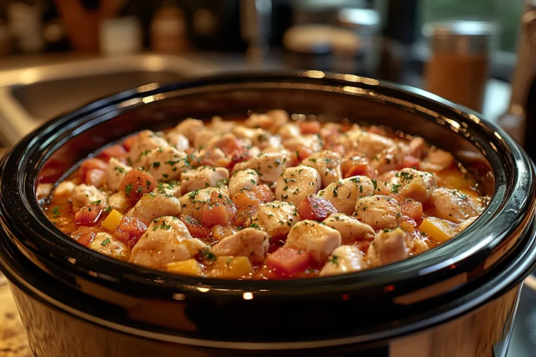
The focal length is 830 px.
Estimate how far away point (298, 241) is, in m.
0.46
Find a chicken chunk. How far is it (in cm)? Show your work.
Location: (165, 244)
Endpoints: (132, 253), (197, 238)
Apparent size = √((197 − 132)² + (253 − 238)²) = 67 px
True size ≈ 3.7 cm
Depth = focal length × true size / apparent size = 830 × 3.7 / 67 = 45.8 cm
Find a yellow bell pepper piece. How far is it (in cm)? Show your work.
Location: (231, 267)
Endpoints: (211, 268), (252, 266)
Apparent size = √((252 − 211)² + (268 − 266)²) = 41 px
True size ≈ 2.2 cm
Depth = focal length × true size / apparent size = 830 × 2.2 / 41 = 44.5 cm
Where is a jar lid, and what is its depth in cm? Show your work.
Location: (460, 36)
Endpoints: (424, 35), (492, 36)
Apparent size = √((492 − 424)² + (36 − 35)²) = 68 px
True size ≈ 6.9 cm
Depth = focal length × true size / apparent size = 830 × 6.9 / 68 = 84.2 cm
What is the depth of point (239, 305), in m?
0.38
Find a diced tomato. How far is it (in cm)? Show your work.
Location: (288, 261)
Endpoints: (266, 263), (310, 258)
Apparent size = √((310 − 266)² + (263 − 258)²) = 44 px
True size ≈ 2.4 cm
Depth = focal length × true size / apparent size = 830 × 2.4 / 44 = 45.3 cm
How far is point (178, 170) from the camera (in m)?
0.58
